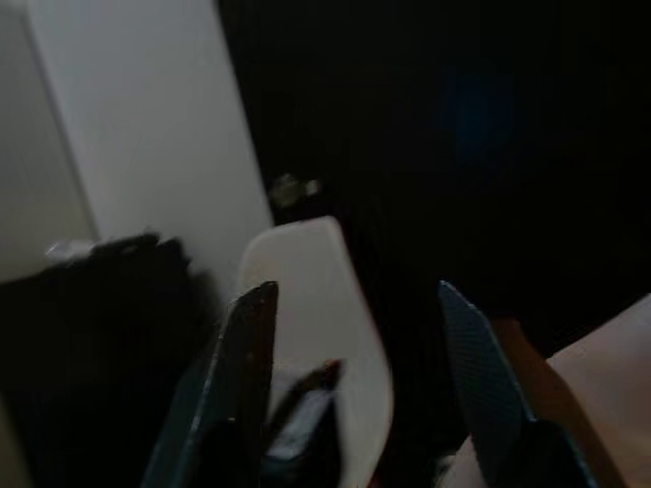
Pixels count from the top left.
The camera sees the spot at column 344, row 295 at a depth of 81.9 cm.
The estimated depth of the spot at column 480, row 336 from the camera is 8.6 cm.
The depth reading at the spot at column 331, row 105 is 83.3 cm.
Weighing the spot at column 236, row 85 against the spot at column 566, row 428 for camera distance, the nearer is the spot at column 566, row 428.
